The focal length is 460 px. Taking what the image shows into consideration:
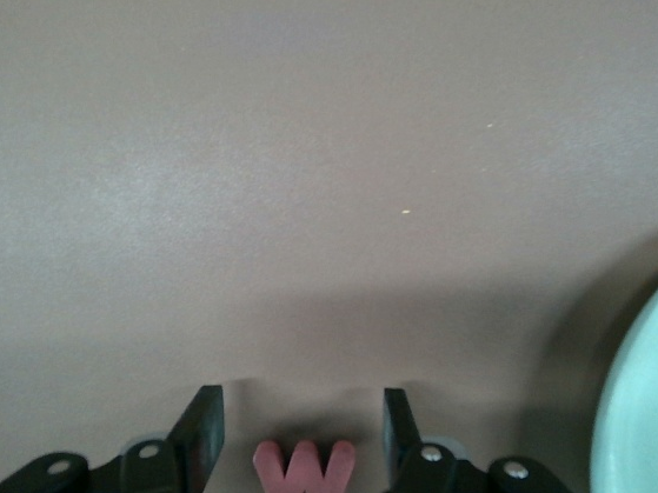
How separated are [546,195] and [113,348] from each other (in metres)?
0.17

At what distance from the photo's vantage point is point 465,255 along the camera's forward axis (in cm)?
16.9

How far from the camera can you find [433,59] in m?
0.17

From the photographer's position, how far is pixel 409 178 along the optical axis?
6.71 inches

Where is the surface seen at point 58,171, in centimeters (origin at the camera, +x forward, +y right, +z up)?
(17.3, -10.3, 2.9)

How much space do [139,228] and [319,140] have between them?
76 mm

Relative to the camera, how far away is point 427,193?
17.0 cm

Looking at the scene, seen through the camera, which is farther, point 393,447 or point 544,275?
point 544,275

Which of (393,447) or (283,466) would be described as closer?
(393,447)

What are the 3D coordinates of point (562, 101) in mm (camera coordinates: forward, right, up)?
(170, 88, 55)

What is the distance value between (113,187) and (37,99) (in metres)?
0.05

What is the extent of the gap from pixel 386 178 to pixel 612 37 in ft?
0.34

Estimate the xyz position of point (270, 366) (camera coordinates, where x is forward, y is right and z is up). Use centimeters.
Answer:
(17.0, -2.2, -4.5)

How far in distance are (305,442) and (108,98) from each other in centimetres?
14.9

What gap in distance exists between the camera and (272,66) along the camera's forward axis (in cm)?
17.3

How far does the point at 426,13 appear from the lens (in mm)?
172

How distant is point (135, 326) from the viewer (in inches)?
6.74

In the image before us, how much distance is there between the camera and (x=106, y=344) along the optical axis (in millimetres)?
171

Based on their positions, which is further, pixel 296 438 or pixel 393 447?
pixel 296 438

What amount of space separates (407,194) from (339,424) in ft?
0.29

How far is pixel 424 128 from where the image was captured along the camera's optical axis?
17.1 cm
